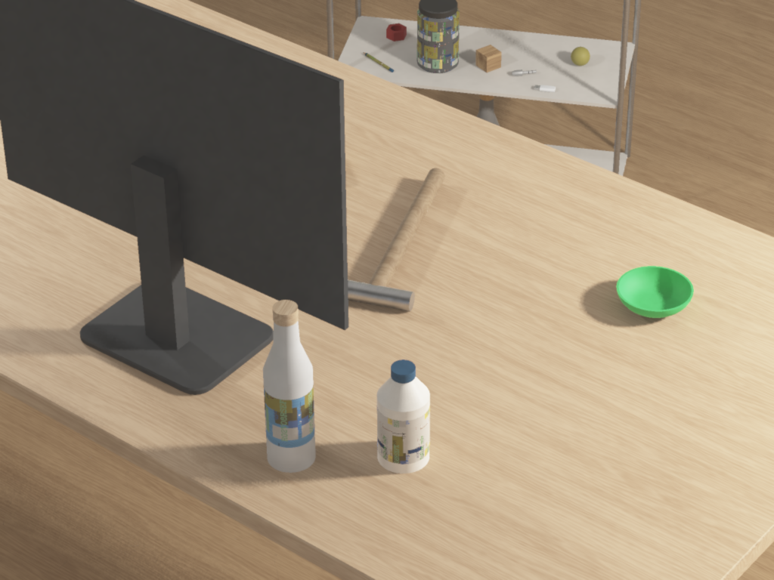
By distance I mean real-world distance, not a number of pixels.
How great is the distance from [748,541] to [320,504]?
51.2 centimetres

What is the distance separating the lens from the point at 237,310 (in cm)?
297.5

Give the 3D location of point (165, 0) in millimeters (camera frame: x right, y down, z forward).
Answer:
(-369, -482, 3686)

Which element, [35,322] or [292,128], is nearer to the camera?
[292,128]

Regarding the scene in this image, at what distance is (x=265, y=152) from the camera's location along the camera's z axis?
264.7 centimetres

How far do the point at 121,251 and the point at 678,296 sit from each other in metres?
0.775

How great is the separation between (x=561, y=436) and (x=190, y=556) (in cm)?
121.2

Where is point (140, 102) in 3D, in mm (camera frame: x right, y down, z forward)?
(-305, -232, 2744)

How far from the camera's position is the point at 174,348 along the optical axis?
9.543 feet

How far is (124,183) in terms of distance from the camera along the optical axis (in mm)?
2844

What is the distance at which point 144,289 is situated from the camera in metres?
2.884

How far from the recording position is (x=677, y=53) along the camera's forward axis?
5182 millimetres

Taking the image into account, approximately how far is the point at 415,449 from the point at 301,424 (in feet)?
0.467

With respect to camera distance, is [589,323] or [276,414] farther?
[589,323]

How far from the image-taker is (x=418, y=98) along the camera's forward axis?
3430 millimetres

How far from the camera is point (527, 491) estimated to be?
8.838 feet

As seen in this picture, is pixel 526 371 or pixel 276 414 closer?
pixel 276 414
